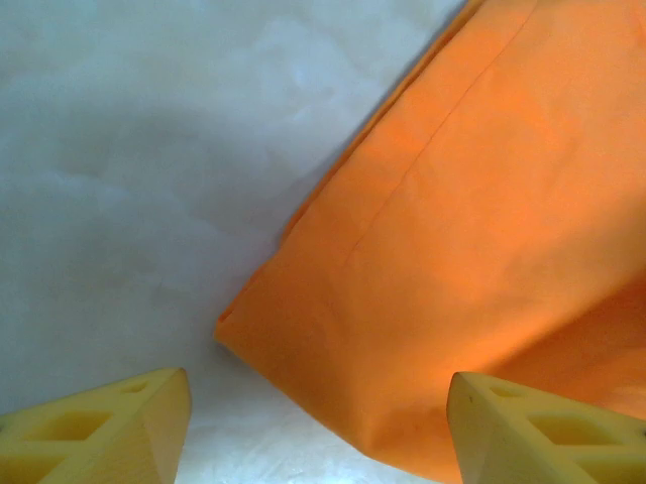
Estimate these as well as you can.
* **the yellow-orange shorts at 474,252 left or right of hand:** right
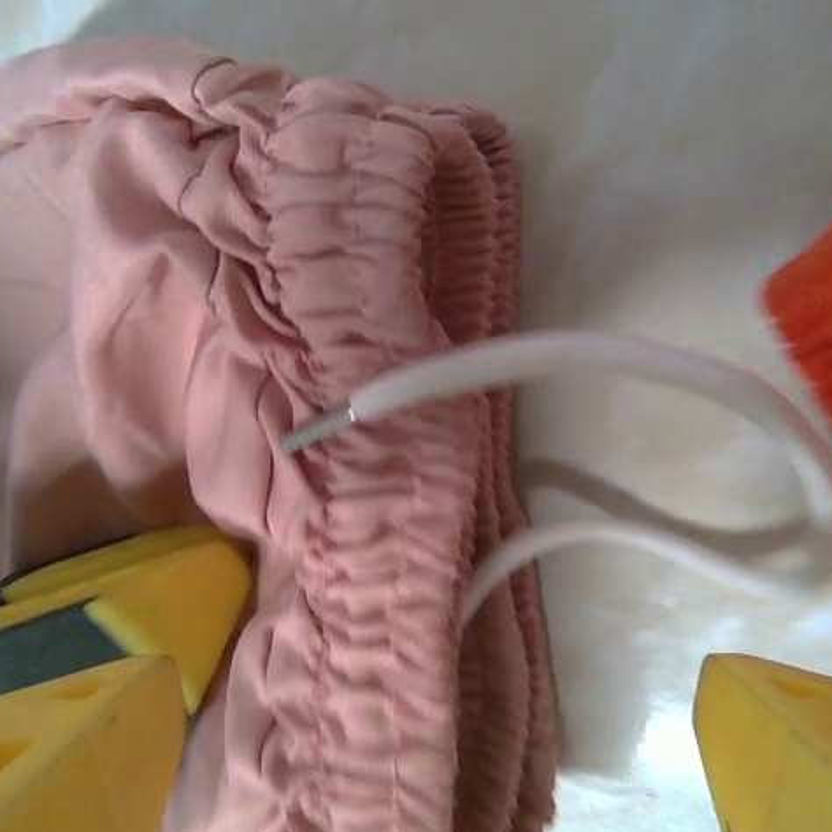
* **the flat white drawstring at 611,362 left or right of hand:** right
